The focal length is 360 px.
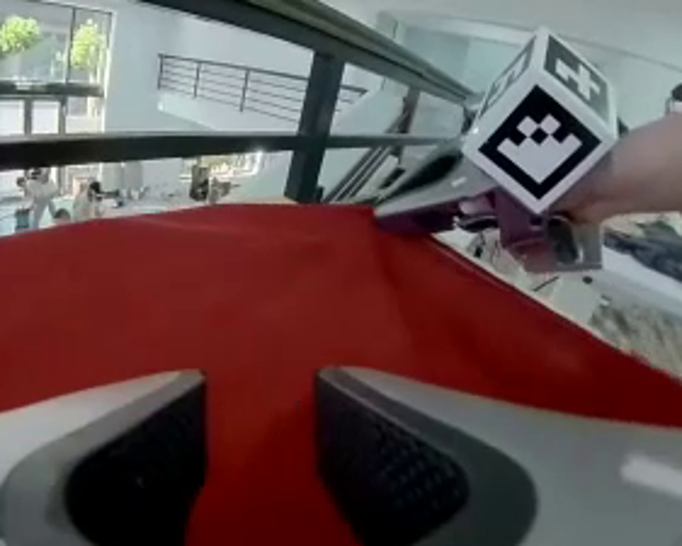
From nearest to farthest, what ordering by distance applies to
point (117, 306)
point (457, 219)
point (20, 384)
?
point (20, 384) → point (117, 306) → point (457, 219)

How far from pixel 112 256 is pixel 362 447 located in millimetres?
192

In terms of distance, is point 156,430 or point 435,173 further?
point 435,173

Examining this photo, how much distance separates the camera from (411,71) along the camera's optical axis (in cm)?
85.8

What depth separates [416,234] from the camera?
1.024 ft

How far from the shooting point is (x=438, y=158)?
306 mm

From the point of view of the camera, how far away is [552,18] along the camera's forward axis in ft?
11.44

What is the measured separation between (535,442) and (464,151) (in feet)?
0.61

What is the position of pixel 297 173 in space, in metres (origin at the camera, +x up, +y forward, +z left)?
(0.188, 0.678, 0.080)

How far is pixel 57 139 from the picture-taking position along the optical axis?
0.927ft

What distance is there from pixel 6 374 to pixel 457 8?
17.339ft

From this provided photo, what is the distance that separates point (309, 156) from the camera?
67.0cm

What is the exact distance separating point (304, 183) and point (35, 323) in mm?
592

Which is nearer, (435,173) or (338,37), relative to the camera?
(435,173)

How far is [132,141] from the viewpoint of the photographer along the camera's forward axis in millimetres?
360

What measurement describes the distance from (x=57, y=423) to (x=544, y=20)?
5.16 meters

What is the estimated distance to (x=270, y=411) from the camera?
0.13 metres

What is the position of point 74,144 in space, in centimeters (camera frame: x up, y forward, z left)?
(12.5, 29.9, 27.6)

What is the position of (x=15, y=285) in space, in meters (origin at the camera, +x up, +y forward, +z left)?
(-0.016, 0.155, 0.175)

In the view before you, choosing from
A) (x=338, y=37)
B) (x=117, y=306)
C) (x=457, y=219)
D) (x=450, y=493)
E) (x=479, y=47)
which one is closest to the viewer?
(x=450, y=493)

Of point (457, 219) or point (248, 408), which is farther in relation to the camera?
point (457, 219)

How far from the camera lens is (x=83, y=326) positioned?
0.472ft

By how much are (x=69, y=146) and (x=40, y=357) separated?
11.09 inches
